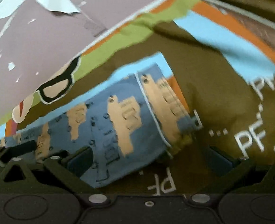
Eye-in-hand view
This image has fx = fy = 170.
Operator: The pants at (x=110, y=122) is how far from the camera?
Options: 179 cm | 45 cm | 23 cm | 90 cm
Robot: 23 cm
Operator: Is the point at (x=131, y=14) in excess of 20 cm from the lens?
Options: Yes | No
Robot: Yes
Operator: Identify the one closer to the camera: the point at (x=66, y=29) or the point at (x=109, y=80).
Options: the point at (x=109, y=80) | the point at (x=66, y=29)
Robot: the point at (x=109, y=80)
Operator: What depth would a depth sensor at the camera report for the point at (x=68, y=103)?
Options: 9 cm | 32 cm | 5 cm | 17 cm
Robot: 32 cm
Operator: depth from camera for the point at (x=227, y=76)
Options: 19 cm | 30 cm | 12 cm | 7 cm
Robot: 19 cm
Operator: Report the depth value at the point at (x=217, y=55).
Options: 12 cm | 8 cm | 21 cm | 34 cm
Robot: 21 cm
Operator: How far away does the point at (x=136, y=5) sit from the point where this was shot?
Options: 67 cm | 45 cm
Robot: 45 cm
